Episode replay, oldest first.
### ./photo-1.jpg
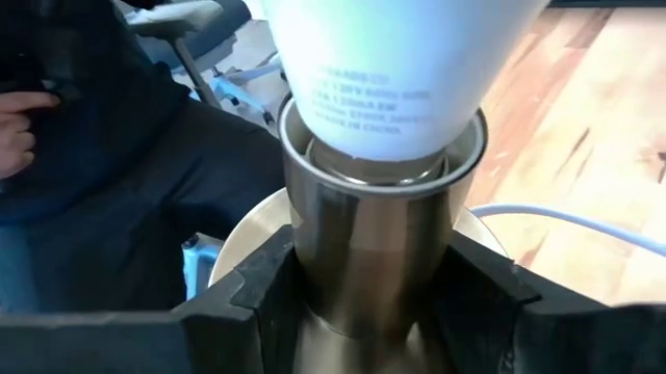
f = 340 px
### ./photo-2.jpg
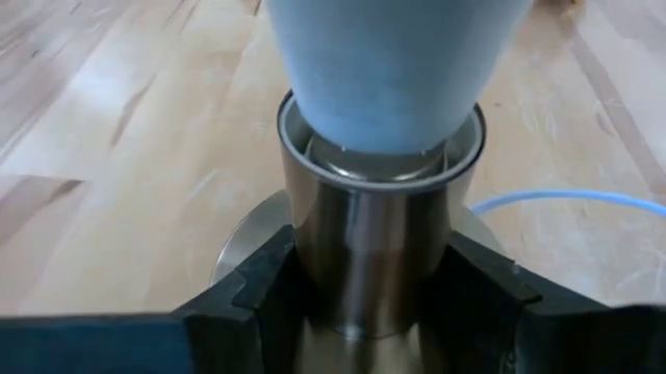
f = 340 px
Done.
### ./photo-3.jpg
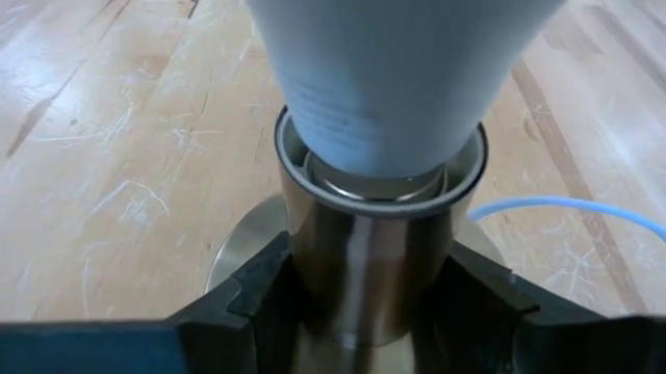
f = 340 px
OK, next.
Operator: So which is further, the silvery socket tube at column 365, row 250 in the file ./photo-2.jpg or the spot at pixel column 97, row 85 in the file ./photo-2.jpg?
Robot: spot at pixel column 97, row 85 in the file ./photo-2.jpg
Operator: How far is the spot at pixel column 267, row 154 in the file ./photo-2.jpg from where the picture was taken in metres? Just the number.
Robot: 0.166
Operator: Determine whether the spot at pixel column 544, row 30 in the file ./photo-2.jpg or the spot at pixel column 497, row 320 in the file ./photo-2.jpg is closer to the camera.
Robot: spot at pixel column 497, row 320 in the file ./photo-2.jpg
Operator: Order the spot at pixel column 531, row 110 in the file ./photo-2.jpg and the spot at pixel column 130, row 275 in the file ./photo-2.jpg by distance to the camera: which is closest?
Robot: spot at pixel column 130, row 275 in the file ./photo-2.jpg
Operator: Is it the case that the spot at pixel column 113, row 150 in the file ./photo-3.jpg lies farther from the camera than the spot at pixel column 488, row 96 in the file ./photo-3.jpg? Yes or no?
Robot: Yes.
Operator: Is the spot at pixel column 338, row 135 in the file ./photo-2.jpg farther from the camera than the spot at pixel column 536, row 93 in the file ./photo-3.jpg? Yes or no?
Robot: No.
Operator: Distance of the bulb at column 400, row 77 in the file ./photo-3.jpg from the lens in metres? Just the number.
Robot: 0.043
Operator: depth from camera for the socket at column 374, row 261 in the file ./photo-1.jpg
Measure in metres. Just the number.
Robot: 0.068
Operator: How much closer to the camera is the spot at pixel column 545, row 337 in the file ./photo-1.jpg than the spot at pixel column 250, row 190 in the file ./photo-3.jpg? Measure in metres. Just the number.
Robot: 0.100
